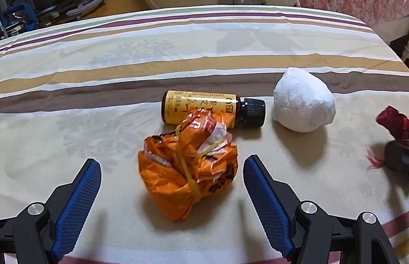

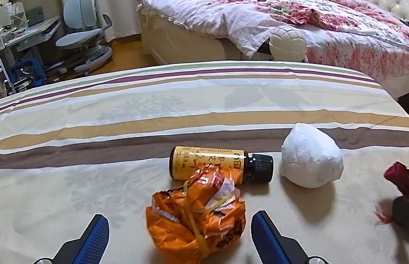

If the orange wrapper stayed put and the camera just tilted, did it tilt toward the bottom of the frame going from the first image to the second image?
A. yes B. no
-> B.
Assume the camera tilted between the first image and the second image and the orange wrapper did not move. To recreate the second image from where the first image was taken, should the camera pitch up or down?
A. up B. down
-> A.
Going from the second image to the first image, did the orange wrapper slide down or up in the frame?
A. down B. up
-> B.
